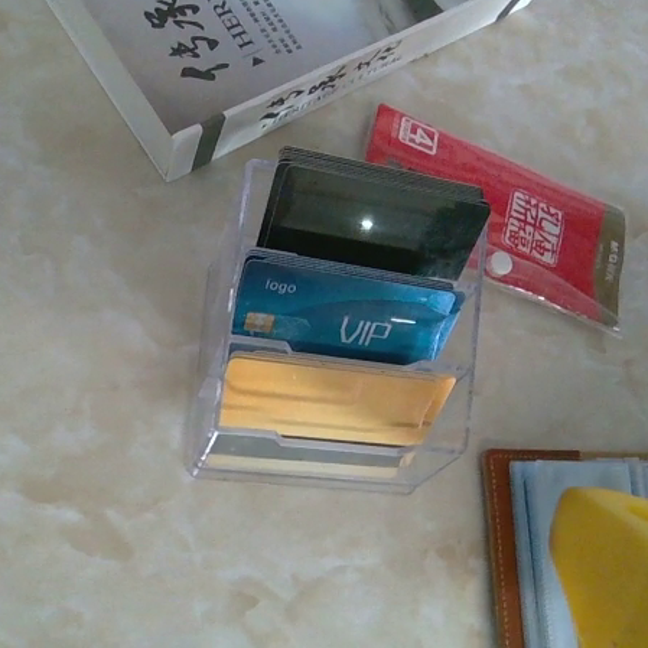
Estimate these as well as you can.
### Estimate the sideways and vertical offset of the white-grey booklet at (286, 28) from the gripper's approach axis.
right: 0.8 cm and up: 7.3 cm

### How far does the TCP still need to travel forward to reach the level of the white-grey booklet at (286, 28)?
22.2 cm

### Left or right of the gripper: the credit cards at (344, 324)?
right

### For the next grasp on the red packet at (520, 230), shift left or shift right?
right

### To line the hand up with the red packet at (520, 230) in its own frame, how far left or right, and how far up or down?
right: 13.6 cm and down: 2.5 cm

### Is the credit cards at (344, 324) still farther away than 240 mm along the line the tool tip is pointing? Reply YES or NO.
NO

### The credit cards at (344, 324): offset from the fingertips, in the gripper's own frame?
right: 3.0 cm, down: 3.3 cm and forward: 13.0 cm

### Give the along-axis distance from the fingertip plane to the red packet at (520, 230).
22.3 cm

